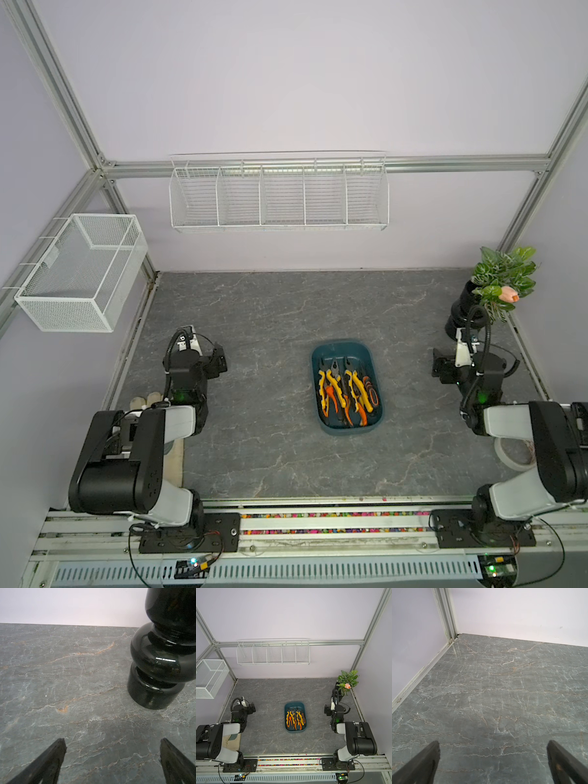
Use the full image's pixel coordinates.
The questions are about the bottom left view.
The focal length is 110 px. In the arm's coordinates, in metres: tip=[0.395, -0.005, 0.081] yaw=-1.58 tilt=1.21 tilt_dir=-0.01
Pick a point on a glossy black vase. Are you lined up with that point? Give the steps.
Glossy black vase: at (168, 660)
Where the gripper would land, going straight down: (110, 761)
Error right in the picture ≈ 0.063 m
Error up in the picture ≈ 0.074 m
Picture right, in the arm's axes = (cos(yaw), sin(yaw)) = (cos(-1.58), sin(-1.58)) = (-0.009, -1.000)
Picture up, in the arm's axes = (-sin(yaw), cos(yaw)) = (1.000, -0.009)
Move = error right * picture right + error up * picture up = 0.063 * (-0.009, -1.000) + 0.074 * (1.000, -0.009) = (0.073, -0.064) m
New position = tip + move = (0.395, -0.005) + (0.073, -0.064) = (0.468, -0.069) m
Length of the move = sqrt(0.073^2 + (-0.064)^2) = 0.097 m
Lined up (within 0.02 m)? 0.097 >= 0.02, so no
